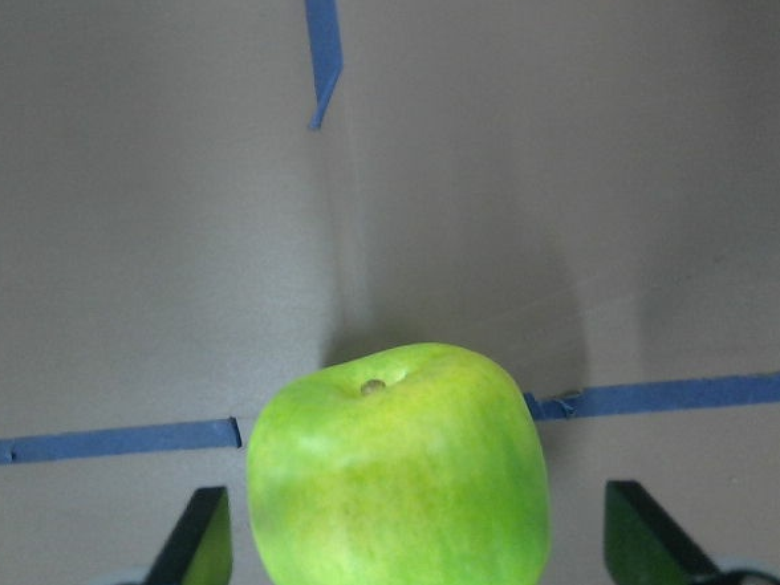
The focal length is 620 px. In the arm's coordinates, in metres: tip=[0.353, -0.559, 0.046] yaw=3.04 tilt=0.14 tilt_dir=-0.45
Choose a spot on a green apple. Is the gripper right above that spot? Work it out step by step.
Green apple: at (398, 478)
Going straight down, the gripper lands at: (412, 498)
Offset right in the image ≈ -0.001 m
Offset up in the image ≈ 0.013 m
Image right, in the arm's axes = (cos(yaw), sin(yaw)) = (cos(3.04), sin(3.04)) = (-0.995, 0.101)
Image up, in the arm's axes = (-sin(yaw), cos(yaw)) = (-0.101, -0.995)
Move = offset right * image right + offset up * image up = -0.001 * (-0.995, 0.101) + 0.013 * (-0.101, -0.995) = (0.000, -0.013) m
New position = tip + move = (0.353, -0.559) + (0.000, -0.013) = (0.353, -0.572) m
Distance to move = sqrt(0.000^2 + (-0.013)^2) = 0.013 m
Lined up (within 0.02 m)? 0.013 < 0.02, so yes
